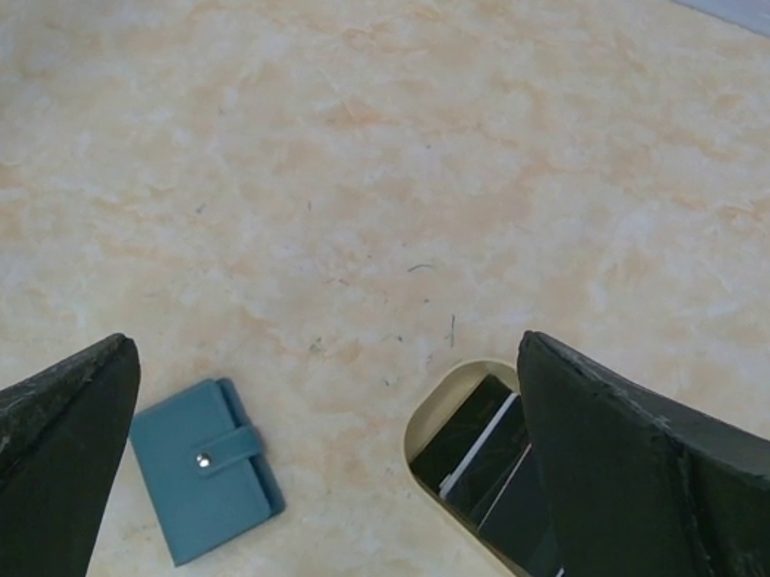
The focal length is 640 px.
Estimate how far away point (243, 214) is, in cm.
52.3
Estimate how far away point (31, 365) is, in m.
0.489
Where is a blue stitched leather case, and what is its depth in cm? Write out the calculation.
Location: (217, 495)
Opposite edges: (176, 394), (230, 538)
Apparent size = √((230 - 176)² + (538 - 394)²) = 154 px
True size ≈ 10.3 cm
Depth = focal length × true size / apparent size = 640 × 10.3 / 154 = 42.8 cm
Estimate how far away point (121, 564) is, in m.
0.428
